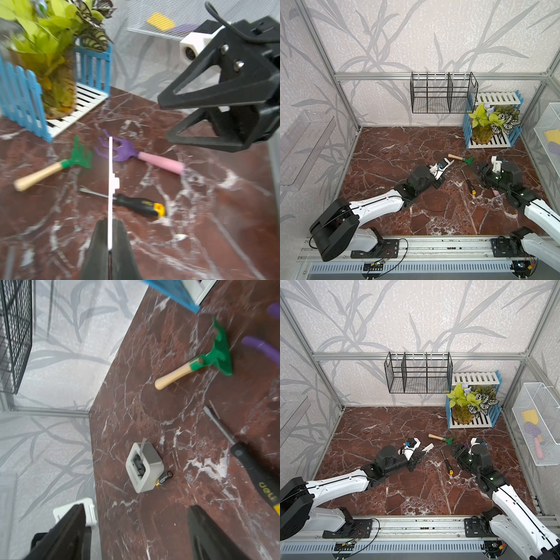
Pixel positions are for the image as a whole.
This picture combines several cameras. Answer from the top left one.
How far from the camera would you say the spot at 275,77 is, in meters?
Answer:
~0.125 meters.
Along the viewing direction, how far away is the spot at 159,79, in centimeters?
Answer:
~65.2 centimeters.
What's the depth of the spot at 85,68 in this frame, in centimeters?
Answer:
~55.6 centimeters.
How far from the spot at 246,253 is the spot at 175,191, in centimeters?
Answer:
~13.5 centimeters.
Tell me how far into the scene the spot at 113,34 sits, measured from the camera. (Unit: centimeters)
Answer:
~62.9 centimeters.
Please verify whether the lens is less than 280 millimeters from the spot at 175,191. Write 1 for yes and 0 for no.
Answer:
0
